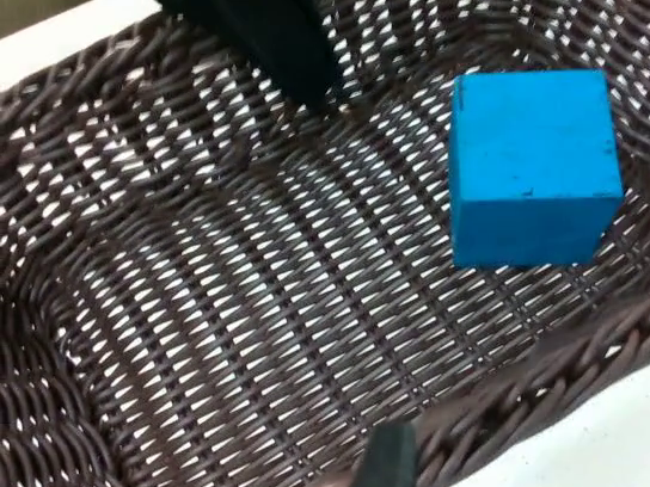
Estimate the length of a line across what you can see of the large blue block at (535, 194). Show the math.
Physical size ≈ 6.3 cm
Opposite edges: (531, 72), (538, 264)
Size in the image = √((538 - 531)² + (264 - 72)²) = 192 px
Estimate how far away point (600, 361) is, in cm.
19.2
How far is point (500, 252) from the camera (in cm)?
24.3
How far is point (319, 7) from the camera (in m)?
0.29
